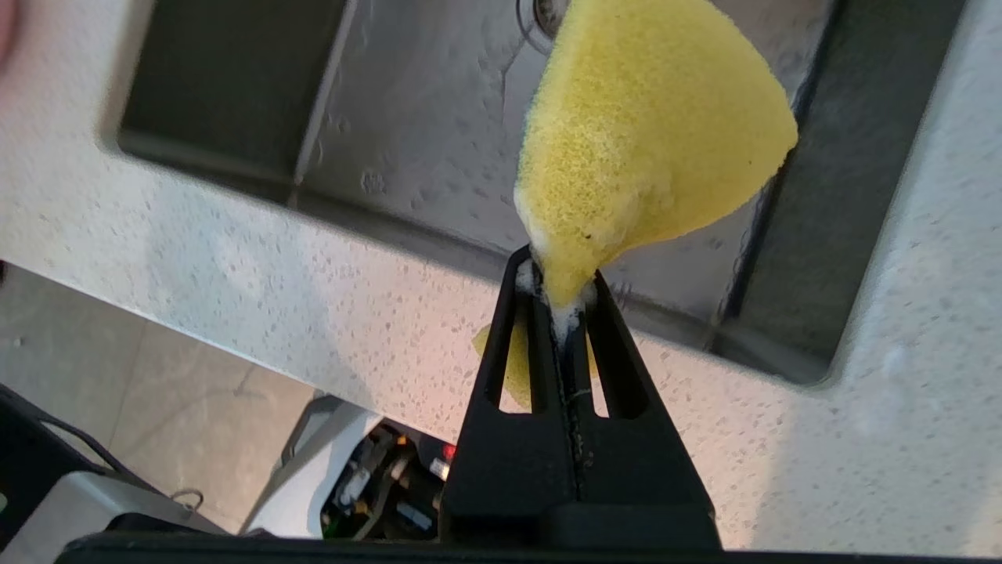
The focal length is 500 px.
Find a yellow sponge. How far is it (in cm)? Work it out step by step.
Pixel: (662, 126)
Edge pixels: (518, 182), (753, 48)
Apparent size = √((753 − 518)² + (182 − 48)²) = 271 px
Physical size ≈ 5.4 cm
Depth = focal length × physical size ÷ apparent size = 500 × 5.4 ÷ 271 = 10.0 cm
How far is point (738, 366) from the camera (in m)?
0.285
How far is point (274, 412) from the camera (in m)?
1.342
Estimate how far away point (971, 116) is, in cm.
26.1
